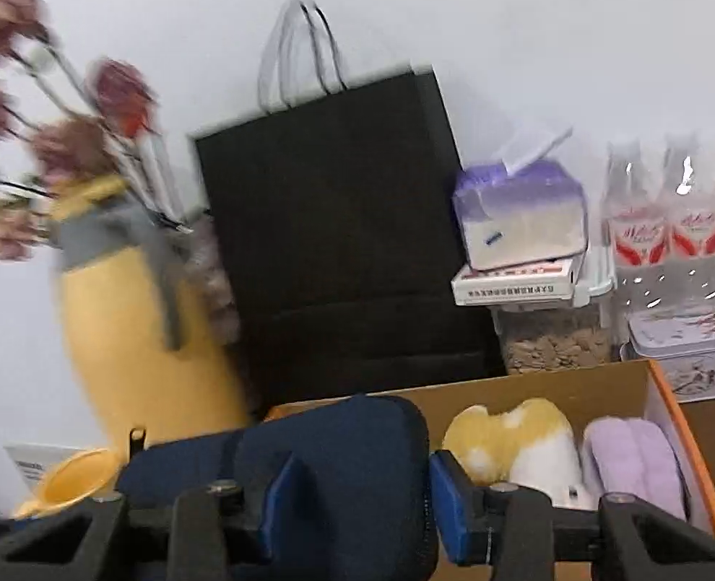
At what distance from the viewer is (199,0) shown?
0.542 m

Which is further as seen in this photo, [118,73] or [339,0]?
[339,0]

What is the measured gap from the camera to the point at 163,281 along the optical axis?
15.49 inches

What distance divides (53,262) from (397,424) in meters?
0.831

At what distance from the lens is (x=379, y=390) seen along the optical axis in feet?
1.752

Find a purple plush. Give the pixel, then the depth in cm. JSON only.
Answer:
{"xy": [636, 459], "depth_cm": 29.6}

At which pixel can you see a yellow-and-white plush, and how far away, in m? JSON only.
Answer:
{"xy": [513, 444], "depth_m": 0.363}

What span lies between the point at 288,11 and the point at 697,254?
47.8 centimetres

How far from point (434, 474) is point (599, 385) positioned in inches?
12.42

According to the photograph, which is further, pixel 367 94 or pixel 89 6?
pixel 89 6

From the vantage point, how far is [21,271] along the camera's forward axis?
0.829 m

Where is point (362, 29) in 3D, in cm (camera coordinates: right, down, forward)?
(0.5, -26.9, 50.6)

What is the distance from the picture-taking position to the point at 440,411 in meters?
0.428

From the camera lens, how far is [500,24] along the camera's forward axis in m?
0.463

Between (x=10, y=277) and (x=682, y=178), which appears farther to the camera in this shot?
(x=10, y=277)

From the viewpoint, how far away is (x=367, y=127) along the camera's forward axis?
444 millimetres

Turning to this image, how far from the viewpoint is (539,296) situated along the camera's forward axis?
395mm

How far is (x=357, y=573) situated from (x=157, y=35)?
2.120 feet

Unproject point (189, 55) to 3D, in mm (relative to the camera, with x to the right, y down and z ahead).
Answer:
(-197, -280, 573)
